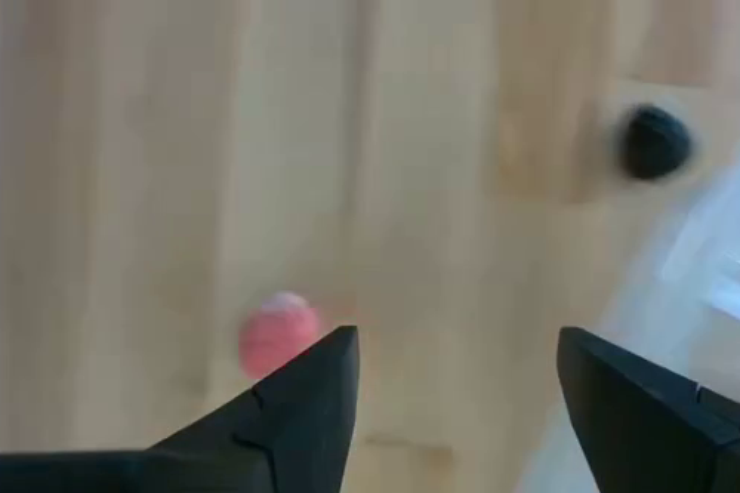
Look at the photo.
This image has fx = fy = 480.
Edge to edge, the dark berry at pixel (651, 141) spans 0.029 m.
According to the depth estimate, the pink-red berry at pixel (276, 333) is 0.172 m from the camera.
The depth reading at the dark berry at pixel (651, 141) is 0.180 m.
